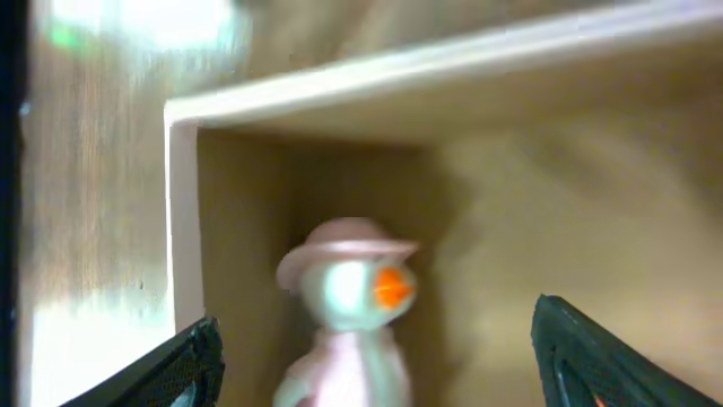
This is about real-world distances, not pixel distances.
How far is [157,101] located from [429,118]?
8.08 inches

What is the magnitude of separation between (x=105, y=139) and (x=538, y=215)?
29.6 centimetres

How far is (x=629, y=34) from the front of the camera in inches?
3.58

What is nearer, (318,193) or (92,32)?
(318,193)

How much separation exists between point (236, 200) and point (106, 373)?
200mm

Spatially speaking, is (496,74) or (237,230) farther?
(237,230)

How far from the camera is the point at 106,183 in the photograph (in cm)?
26.6

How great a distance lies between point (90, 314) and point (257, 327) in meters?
0.182

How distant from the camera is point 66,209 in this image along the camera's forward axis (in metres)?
0.276

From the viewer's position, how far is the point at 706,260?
16.2 cm

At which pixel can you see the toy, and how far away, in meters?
(343, 282), 0.159 meters

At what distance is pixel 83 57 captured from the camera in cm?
28.3

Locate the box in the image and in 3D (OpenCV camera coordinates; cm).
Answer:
(181, 226), at (-6.0, 0.8, 12.5)

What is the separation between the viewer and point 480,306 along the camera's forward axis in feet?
0.616

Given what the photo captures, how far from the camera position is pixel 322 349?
16.2 centimetres

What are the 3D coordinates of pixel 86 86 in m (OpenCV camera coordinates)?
(-0.209, -0.089, 0.280)

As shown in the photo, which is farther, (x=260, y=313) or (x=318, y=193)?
(x=318, y=193)

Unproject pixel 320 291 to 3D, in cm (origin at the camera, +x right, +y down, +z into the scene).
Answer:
(-1.7, 4.0, 16.3)

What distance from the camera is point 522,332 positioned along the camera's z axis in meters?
0.181
